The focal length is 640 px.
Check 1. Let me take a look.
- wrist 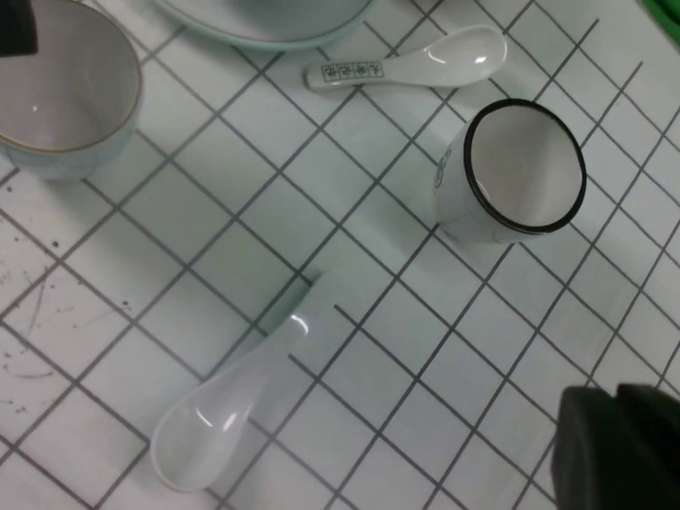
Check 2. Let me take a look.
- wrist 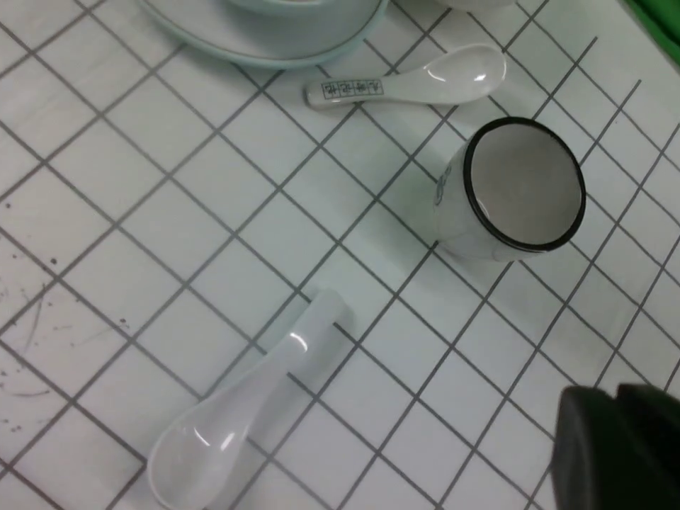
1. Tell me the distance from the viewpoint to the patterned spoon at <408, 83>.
0.432 m
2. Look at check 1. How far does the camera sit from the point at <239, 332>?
0.363 m
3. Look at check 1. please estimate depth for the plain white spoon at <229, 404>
0.343 m
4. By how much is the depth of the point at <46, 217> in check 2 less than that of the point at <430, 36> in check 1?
0.103 m
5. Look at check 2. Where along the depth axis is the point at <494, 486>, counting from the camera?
0.387 m
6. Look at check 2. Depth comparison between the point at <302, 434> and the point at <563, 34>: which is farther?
The point at <563, 34>
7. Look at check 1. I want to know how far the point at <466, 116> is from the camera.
0.445 m
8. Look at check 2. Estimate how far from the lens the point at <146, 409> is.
0.338 m
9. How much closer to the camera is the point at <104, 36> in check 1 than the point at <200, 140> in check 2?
0.068 m
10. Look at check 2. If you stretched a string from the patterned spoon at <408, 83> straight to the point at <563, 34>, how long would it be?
0.157 m
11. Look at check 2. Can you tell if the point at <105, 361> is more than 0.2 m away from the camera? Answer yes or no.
Yes
